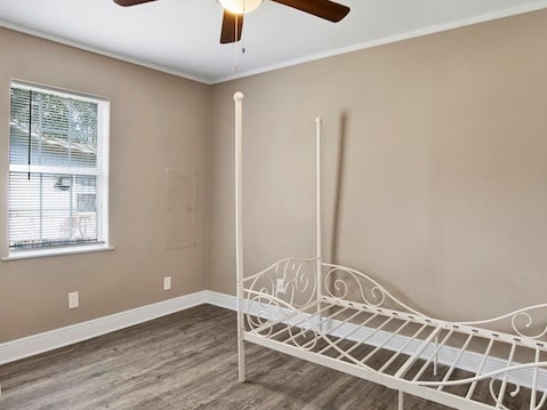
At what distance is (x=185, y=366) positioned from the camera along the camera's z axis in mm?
2904

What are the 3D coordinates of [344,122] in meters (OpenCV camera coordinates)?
(0.63, -0.73, 3.49)

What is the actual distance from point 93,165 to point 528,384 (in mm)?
3834

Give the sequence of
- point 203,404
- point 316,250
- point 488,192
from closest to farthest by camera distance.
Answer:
1. point 203,404
2. point 488,192
3. point 316,250

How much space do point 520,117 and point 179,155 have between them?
120 inches

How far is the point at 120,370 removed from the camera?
2.80 m

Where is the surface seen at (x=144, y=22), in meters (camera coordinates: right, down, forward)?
(-0.97, -1.37, 2.85)

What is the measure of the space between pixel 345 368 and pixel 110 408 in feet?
4.76

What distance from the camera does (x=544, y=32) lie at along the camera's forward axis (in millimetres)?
2661

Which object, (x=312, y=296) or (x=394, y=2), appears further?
(x=312, y=296)

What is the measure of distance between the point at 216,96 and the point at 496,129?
2856 mm

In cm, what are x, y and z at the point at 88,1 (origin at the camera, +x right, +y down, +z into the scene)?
(-123, -135, 251)

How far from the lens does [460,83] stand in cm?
295

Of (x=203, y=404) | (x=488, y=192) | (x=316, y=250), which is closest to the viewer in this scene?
(x=203, y=404)

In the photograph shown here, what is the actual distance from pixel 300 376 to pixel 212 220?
2.19 m

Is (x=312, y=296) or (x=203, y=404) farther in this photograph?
(x=312, y=296)

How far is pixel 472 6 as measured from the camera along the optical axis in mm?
2692

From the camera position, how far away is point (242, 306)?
274 centimetres

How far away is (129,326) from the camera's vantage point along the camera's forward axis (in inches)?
145

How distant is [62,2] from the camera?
2526 mm

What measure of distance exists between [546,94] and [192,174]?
320 cm

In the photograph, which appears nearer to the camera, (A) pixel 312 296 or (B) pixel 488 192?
(B) pixel 488 192

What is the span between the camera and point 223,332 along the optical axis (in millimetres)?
3585
